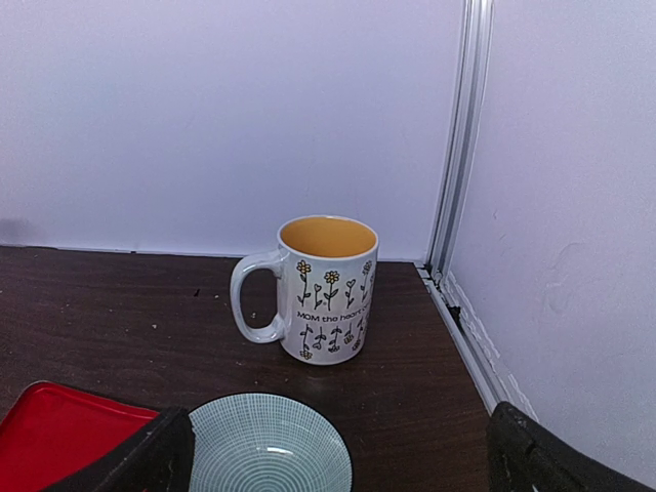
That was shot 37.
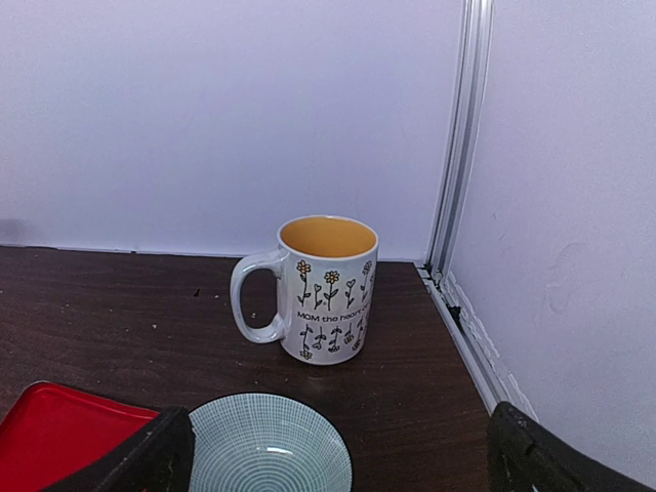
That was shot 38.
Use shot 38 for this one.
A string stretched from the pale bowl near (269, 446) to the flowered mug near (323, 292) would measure 127 mm.
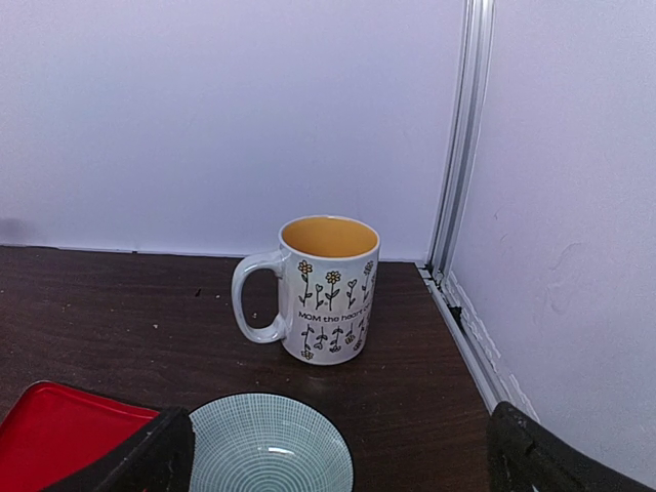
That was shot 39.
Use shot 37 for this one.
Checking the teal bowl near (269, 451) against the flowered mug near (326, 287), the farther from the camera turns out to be the flowered mug.
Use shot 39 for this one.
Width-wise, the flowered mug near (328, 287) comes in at 123 mm.
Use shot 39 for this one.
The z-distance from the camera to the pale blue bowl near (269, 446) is 204 mm.
